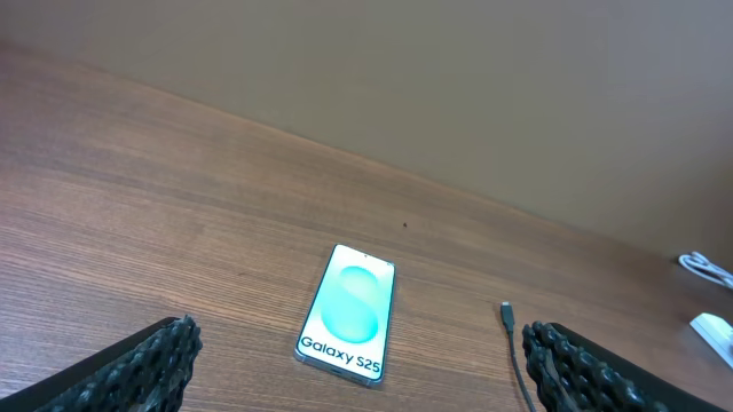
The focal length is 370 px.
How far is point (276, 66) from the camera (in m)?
0.549
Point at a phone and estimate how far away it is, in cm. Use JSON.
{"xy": [341, 339], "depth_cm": 29.2}
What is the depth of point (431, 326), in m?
0.353
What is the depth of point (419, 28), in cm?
52.7
